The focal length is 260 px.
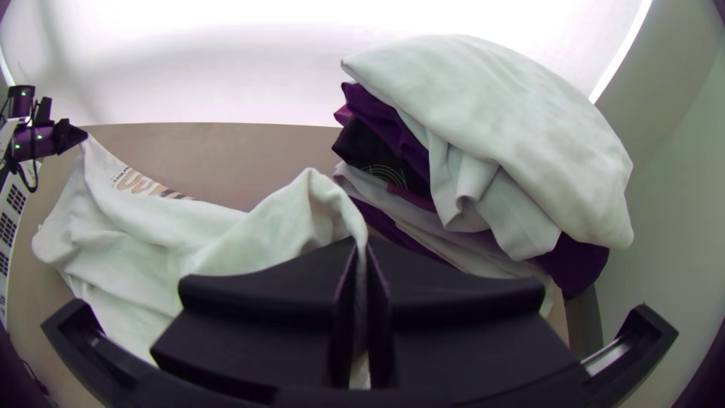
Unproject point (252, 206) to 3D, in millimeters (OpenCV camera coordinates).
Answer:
(-152, 46, 332)

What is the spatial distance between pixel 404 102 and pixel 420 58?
0.048 meters

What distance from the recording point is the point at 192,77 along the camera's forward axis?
0.403 meters

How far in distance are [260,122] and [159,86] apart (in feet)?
0.874

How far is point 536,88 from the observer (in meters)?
0.202

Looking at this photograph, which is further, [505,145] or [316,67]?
[316,67]

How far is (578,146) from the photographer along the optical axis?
16.4 cm

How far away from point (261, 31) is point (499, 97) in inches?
14.69

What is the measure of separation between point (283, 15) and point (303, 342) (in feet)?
1.424

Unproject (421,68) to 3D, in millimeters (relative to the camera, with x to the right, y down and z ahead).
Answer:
(49, -88, 202)

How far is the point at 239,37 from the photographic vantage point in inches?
14.24

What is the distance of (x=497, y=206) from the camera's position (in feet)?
0.593

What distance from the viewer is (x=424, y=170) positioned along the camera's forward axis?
0.763ft

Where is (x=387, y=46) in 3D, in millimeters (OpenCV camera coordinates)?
(23, -118, 220)

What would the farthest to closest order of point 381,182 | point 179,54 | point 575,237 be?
point 179,54 → point 381,182 → point 575,237

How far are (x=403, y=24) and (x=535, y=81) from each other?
0.809ft

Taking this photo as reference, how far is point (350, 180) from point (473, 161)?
144mm

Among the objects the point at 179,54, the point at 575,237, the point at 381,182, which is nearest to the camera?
the point at 575,237

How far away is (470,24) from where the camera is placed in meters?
0.371

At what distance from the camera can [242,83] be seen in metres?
0.431

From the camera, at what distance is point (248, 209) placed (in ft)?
1.077

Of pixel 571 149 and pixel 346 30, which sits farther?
pixel 346 30

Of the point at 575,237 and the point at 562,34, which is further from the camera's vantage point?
the point at 562,34
